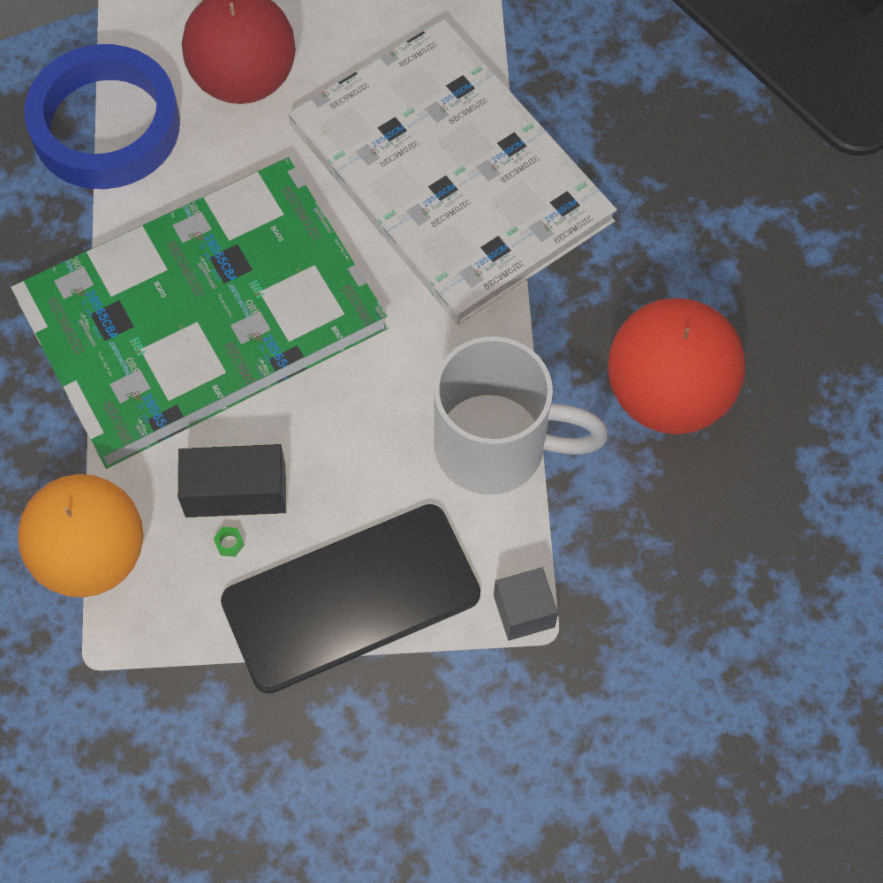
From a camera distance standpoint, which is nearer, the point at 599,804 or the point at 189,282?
the point at 599,804

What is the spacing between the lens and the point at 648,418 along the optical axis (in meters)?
1.025

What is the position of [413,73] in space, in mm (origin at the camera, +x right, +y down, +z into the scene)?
(-19, -252, 1157)

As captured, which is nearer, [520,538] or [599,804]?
[599,804]

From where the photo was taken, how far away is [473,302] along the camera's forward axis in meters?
1.086

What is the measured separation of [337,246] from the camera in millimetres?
1098

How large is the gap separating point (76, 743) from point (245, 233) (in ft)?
1.130

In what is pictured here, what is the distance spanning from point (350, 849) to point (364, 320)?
331 millimetres

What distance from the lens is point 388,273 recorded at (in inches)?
43.76

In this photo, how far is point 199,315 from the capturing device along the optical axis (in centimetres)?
107.7

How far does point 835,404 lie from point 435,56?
0.362 metres

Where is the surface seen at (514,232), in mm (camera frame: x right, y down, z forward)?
(48, -137, 1107)

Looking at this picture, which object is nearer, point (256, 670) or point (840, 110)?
point (256, 670)

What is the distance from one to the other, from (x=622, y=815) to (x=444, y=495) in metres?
0.222

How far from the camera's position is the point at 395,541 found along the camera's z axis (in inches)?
40.46

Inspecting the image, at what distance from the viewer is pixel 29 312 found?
107.8cm

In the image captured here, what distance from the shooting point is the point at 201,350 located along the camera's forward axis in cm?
106.7
